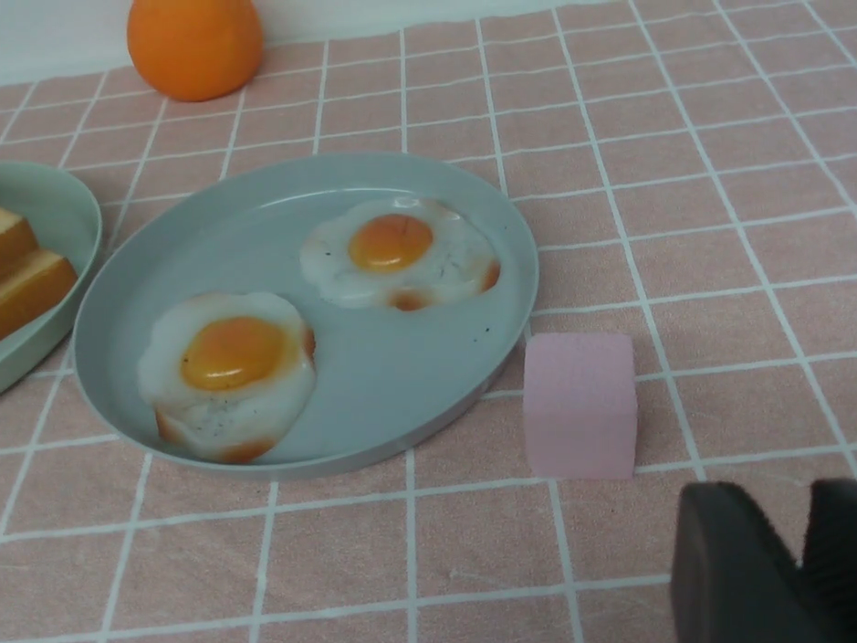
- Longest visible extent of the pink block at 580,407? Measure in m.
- 0.048 meters.
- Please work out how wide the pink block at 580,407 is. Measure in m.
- 0.034 meters.
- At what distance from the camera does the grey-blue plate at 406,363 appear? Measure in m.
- 0.317 meters.
